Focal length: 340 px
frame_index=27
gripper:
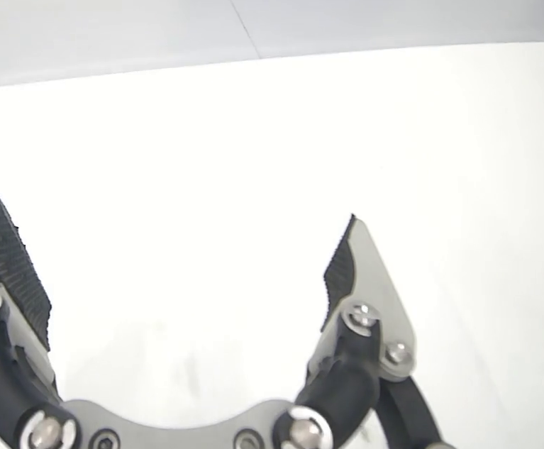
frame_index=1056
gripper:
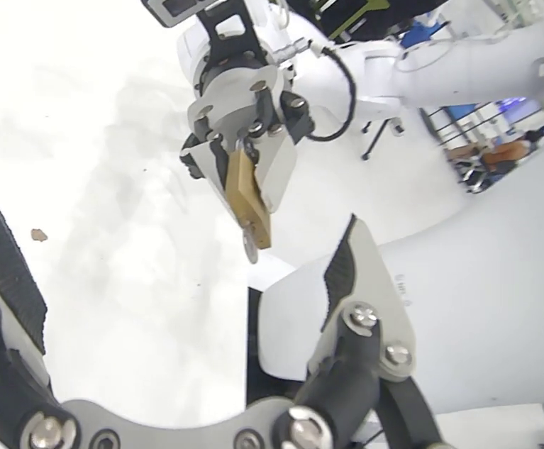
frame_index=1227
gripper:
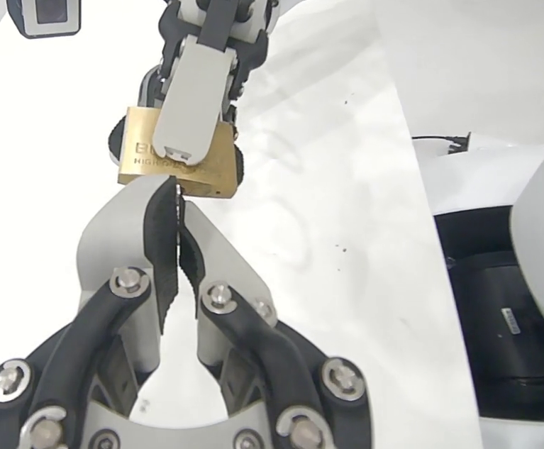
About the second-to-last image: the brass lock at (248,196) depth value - 0.17 meters
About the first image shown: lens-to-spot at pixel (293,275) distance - 0.27 meters
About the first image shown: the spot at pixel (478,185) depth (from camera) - 0.37 meters
